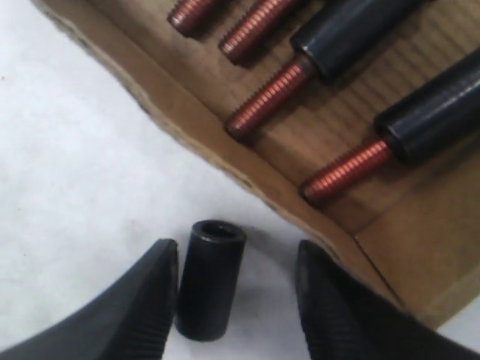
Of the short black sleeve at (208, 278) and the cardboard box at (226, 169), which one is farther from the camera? the short black sleeve
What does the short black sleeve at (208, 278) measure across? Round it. 2 centimeters
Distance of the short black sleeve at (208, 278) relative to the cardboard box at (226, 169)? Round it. 4 centimeters
